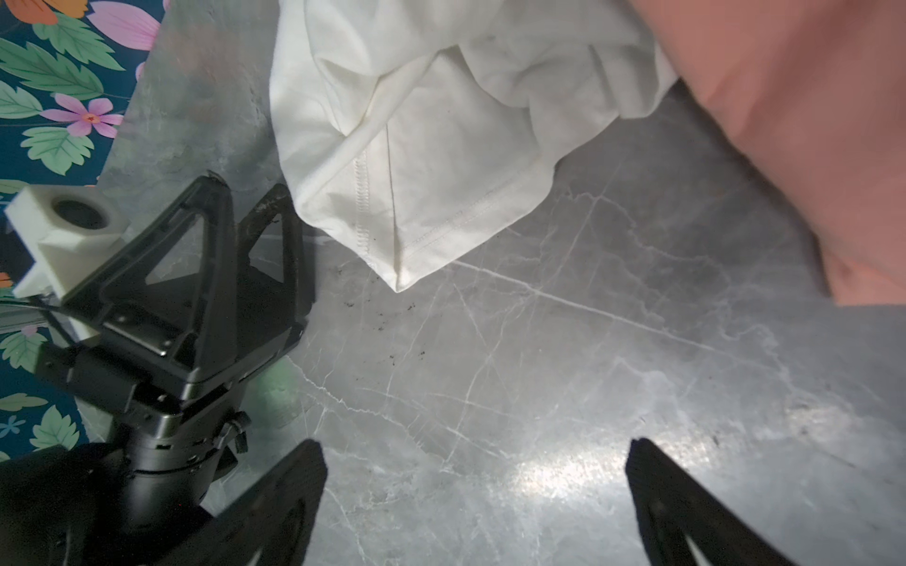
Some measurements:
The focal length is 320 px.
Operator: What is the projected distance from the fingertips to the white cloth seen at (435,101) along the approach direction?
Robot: 12.0 centimetres
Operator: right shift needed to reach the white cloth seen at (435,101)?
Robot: no
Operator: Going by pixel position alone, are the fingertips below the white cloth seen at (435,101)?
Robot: yes
